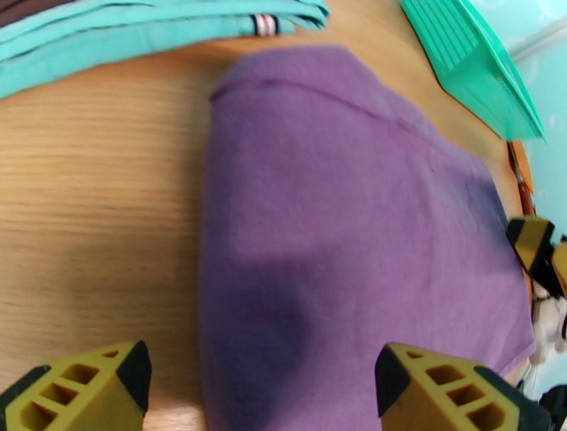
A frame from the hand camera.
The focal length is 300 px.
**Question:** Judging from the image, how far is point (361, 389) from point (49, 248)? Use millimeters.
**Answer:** 162 mm.

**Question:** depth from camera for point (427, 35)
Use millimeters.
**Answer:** 302 mm.

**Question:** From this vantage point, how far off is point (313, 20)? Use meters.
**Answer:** 0.171 m.

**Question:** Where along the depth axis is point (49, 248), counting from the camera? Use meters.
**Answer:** 0.103 m.

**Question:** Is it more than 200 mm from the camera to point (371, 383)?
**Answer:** No.

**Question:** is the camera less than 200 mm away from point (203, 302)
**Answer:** Yes.

